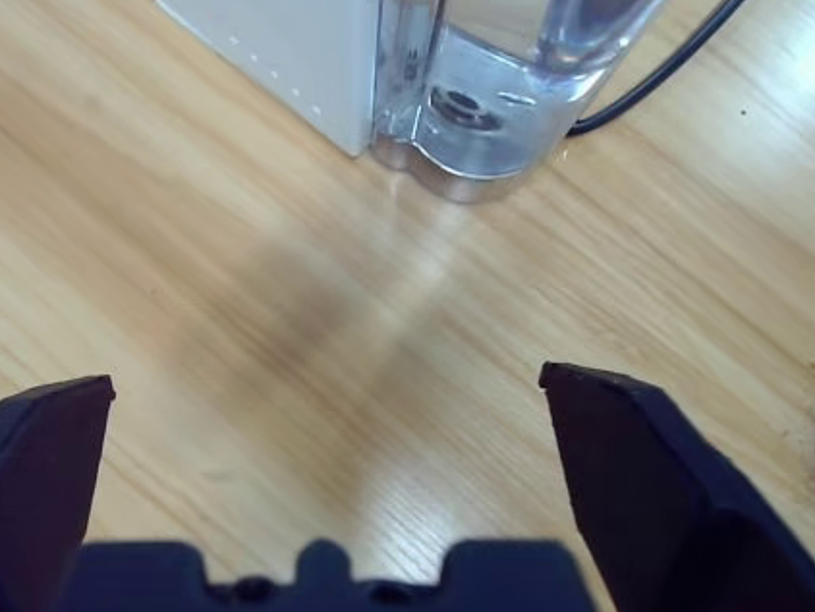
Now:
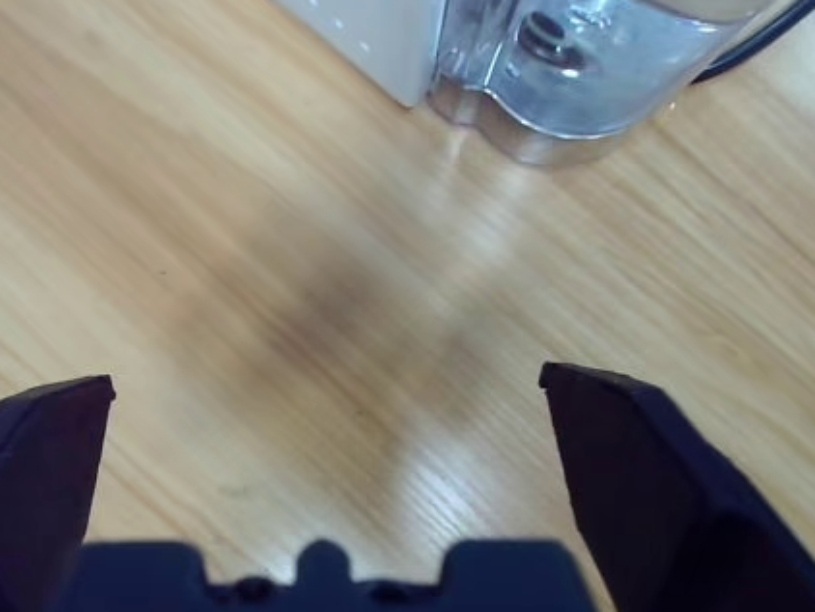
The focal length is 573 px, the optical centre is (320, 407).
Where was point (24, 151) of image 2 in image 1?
[34, 194]
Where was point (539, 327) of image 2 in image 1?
[469, 332]
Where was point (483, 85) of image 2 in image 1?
[411, 139]
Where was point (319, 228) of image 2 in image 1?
[285, 254]
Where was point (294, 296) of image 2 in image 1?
[270, 313]
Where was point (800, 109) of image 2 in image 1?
[665, 152]
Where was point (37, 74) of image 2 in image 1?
[46, 131]
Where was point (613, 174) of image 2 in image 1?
[519, 207]
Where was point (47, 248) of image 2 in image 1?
[54, 273]
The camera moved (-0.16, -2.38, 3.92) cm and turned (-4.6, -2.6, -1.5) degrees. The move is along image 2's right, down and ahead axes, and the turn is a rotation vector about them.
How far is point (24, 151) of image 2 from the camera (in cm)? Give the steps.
In image 1: (34, 194)
Lens distortion: small
Without the rotation = (34, 194) rotated by (4.6, 2.6, 1.5) degrees = (63, 138)
Parallax in x = 63 − 24 = 39 px
Pixels from centre = 63 − 320 = -257 px
Depth = (focal length × move right − pixels from centre × move ahead) ÷ parallax = (573 × (-0.16) − (-257) × 3.92) ÷ 39 = (-91.68 − (-1007.44)) ÷ 39 = 915.76 ÷ 39 = 23.5 cm
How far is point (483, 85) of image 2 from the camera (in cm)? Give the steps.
In image 1: (411, 139)
Lens distortion: small
Without the rotation = (411, 139) rotated by (4.6, 2.6, 1.5) degrees = (450, 81)
Parallax in x = 450 − 483 = -33 px
Pixels from centre = 450 − 320 = 130 px
Depth = (focal length × move right − pixels from centre × move ahead) ÷ parallax = (573 × (-0.16) − 130 × 3.92) ÷ (-33) = (-91.68 − 509.6) ÷ (-33) = -601.28 ÷ (-33) = 18.2 cm
